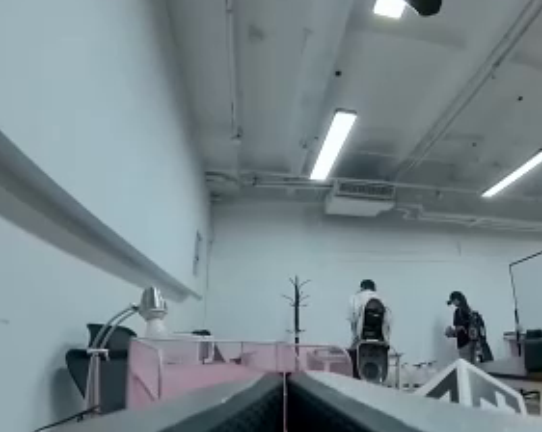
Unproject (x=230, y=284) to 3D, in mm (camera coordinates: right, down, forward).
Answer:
(-612, 1030, 4261)

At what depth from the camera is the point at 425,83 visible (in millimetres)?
2767

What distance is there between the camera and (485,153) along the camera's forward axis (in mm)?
3968

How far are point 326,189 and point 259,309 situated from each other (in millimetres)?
2114

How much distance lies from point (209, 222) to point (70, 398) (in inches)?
133.25

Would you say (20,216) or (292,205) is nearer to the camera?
(20,216)

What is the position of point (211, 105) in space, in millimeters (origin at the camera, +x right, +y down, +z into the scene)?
(-608, -1133, 2841)

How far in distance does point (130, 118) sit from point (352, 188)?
3.29m

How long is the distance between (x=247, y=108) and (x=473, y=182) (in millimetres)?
4349

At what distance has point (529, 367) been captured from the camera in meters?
1.13

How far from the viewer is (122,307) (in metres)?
1.77

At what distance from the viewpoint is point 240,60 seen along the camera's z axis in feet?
8.33

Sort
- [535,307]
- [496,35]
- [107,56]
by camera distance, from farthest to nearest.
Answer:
[535,307], [496,35], [107,56]

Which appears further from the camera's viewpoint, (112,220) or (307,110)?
(307,110)

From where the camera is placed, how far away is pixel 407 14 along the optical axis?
2069mm

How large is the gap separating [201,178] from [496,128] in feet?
13.72

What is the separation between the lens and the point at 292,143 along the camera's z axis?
3686 mm

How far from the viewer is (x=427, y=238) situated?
473.0cm

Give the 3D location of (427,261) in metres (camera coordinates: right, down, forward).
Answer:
(2.693, 0.766, 4.593)

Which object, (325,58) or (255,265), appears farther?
(255,265)

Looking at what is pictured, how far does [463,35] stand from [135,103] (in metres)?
2.81

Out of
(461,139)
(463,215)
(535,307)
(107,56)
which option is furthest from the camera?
(463,215)

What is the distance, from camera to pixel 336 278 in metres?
4.39
